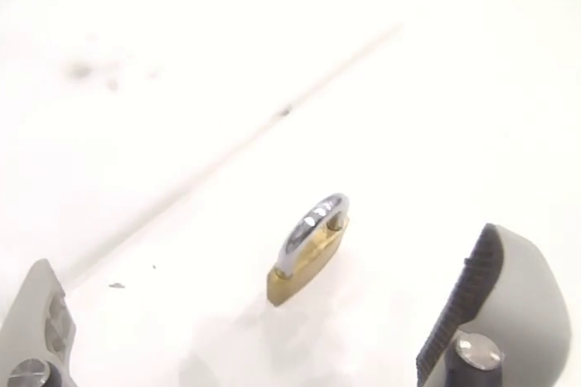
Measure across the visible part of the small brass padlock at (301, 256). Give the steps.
Actual size ≈ 6.0 cm
Opposite edges: (268, 300), (347, 197)
Size in pixels = sqrt((347 - 268)^2 + (300 - 197)^2) = 130 px
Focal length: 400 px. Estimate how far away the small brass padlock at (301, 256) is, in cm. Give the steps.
Depth = focal length * actual size / size in pixels = 400 * 6.0 / 130 = 18.5 cm
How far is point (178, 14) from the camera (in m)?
0.274
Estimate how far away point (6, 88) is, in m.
0.249
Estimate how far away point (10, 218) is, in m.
0.215
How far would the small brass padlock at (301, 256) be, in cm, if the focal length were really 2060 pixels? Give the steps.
Depth = focal length * actual size / size in pixels = 2060 * 6.0 / 130 = 95.1 cm
